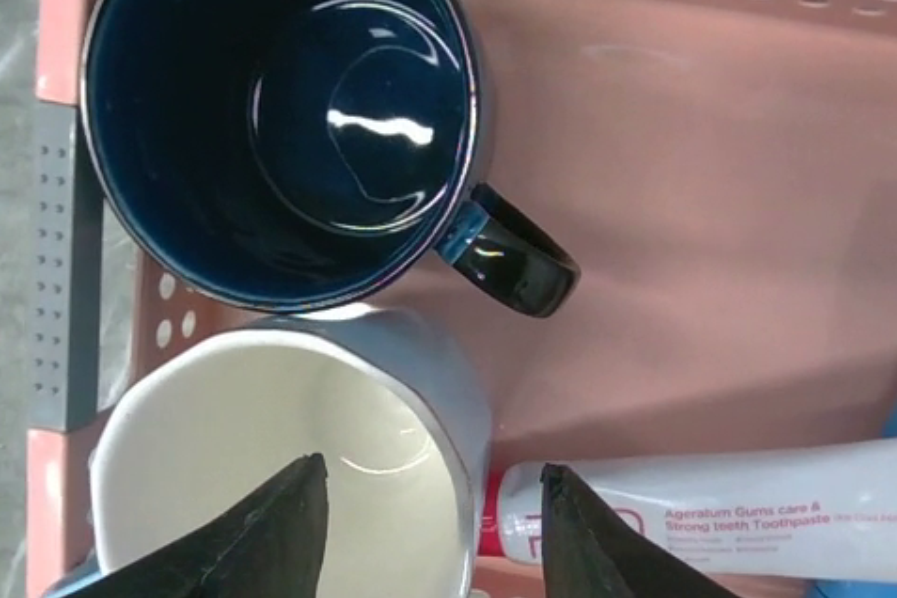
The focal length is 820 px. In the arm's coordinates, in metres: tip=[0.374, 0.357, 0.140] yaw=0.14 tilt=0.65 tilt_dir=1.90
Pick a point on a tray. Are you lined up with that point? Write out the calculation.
Tray: at (753, 74)
Spot straight below the gripper: (440, 453)
Error right in the image ≈ 0.075 m
Error up in the image ≈ 0.083 m
Image right, in the arm's axes = (cos(yaw), sin(yaw)) = (cos(0.14), sin(0.14)) = (0.990, 0.140)
Image up, in the arm's axes = (-sin(yaw), cos(yaw)) = (-0.140, 0.990)
Move = error right · image right + error up · image up = 0.075 · (0.990, 0.140) + 0.083 · (-0.140, 0.990) = (0.063, 0.093) m
New position = tip + move = (0.374, 0.357) + (0.063, 0.093) = (0.437, 0.450) m
Distance to move = √(0.063² + 0.093²) = 0.112 m
Lined up (within 0.02 m)? 0.112 ≥ 0.02, so no
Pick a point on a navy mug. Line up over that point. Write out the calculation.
Navy mug: at (288, 111)
Spot straight below the gripper: (440, 453)
Error right in the image ≈ -0.063 m
Error up in the image ≈ 0.073 m
Image right, in the arm's axes = (cos(yaw), sin(yaw)) = (cos(0.14), sin(0.14)) = (0.990, 0.140)
Image up, in the arm's axes = (-sin(yaw), cos(yaw)) = (-0.140, 0.990)
Move = error right · image right + error up · image up = -0.063 · (0.990, 0.140) + 0.073 · (-0.140, 0.990) = (-0.073, 0.063) m
New position = tip + move = (0.374, 0.357) + (-0.073, 0.063) = (0.301, 0.420) m
Distance to move = √((-0.073)² + 0.063²) = 0.096 m
Lined up before the move (within 0.02 m)? 0.096 ≥ 0.02, so no
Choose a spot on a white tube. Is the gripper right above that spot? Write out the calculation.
White tube: at (886, 512)
Spot straight below the gripper: (440, 453)
Error right in the image ≈ 0.113 m
Error up in the image ≈ -0.037 m
Image right, in the arm's axes = (cos(yaw), sin(yaw)) = (cos(0.14), sin(0.14)) = (0.990, 0.140)
Image up, in the arm's axes = (-sin(yaw), cos(yaw)) = (-0.140, 0.990)
Move = error right · image right + error up · image up = 0.113 · (0.990, 0.140) + (-0.037) · (-0.140, 0.990) = (0.117, -0.021) m
New position = tip + move = (0.374, 0.357) + (0.117, -0.021) = (0.491, 0.336) m
Distance to move = √(0.117² + (-0.021)²) = 0.119 m
Lined up (within 0.02 m)? 0.119 ≥ 0.02, so no
